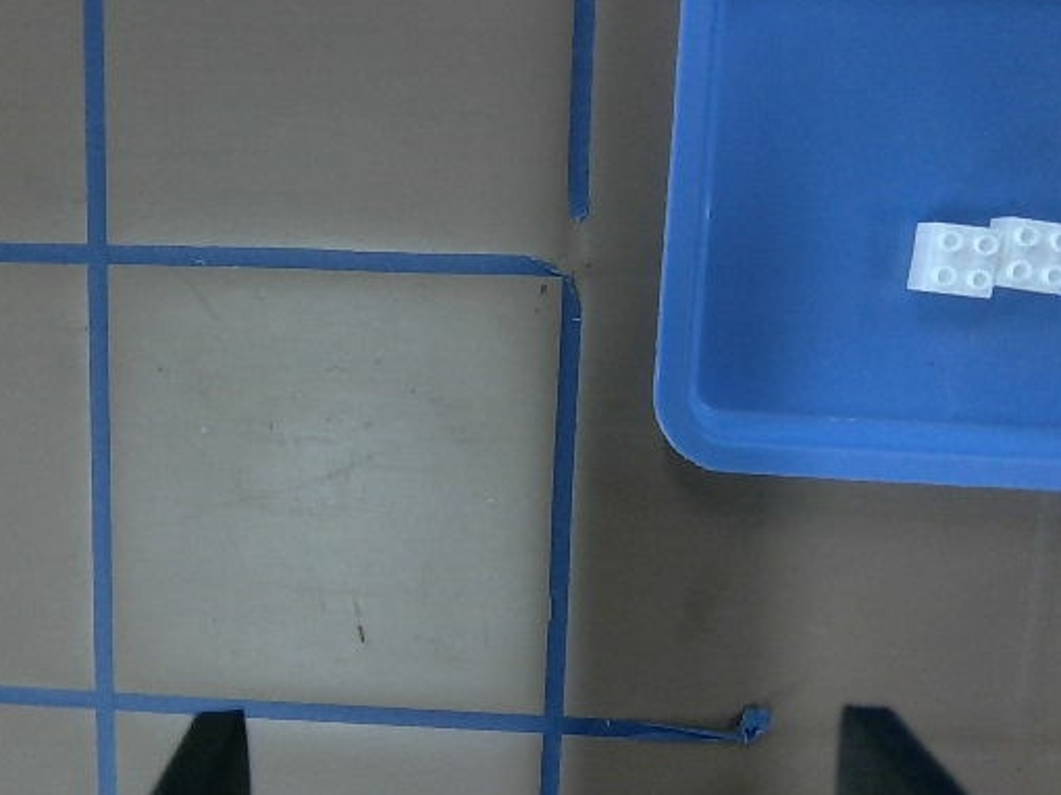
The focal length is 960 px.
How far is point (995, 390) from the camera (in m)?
0.47
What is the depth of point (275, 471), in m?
0.50
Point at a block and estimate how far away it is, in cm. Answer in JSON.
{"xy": [1034, 248], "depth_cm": 44.2}
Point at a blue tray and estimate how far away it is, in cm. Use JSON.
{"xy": [910, 50], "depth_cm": 45.5}
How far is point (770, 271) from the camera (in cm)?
47.1
